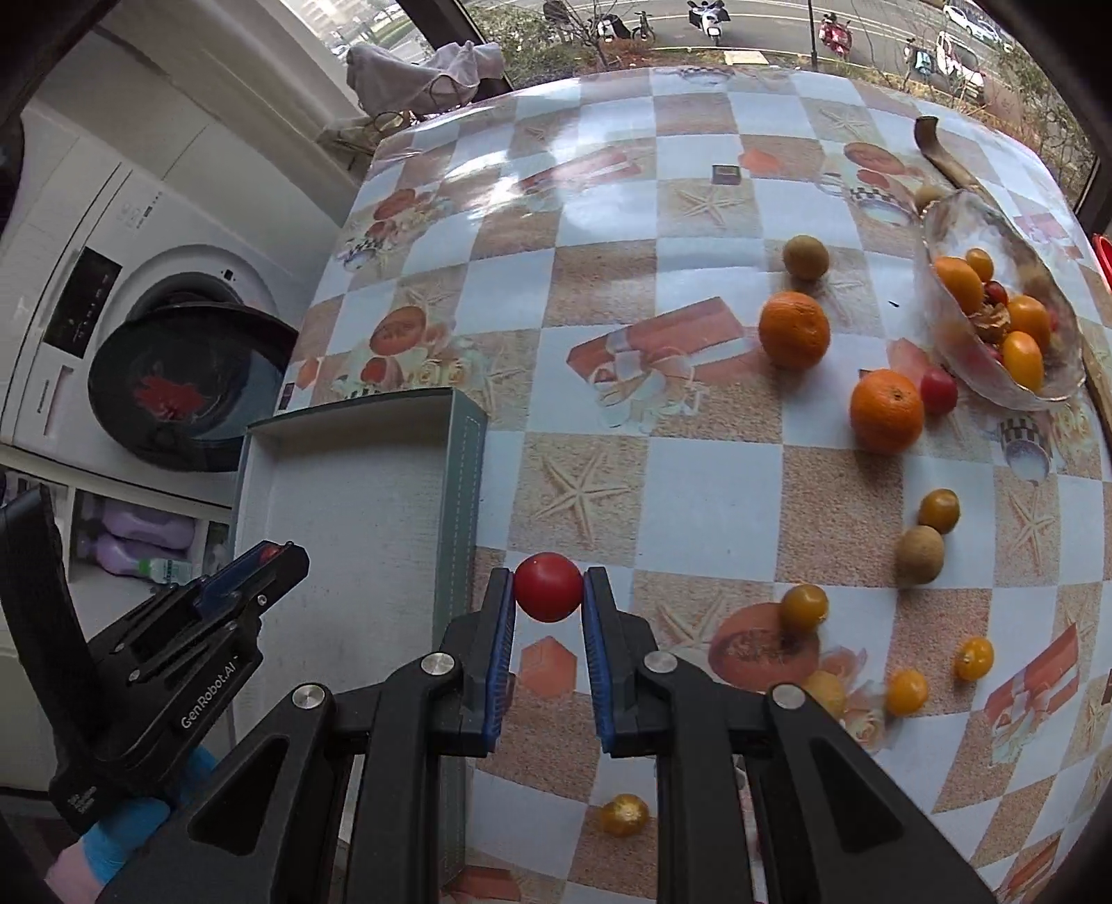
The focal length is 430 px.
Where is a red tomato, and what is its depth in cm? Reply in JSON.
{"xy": [546, 582], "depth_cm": 11.1}
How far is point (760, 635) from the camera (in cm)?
16.2
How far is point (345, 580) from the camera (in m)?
0.25
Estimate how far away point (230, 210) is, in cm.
65.8
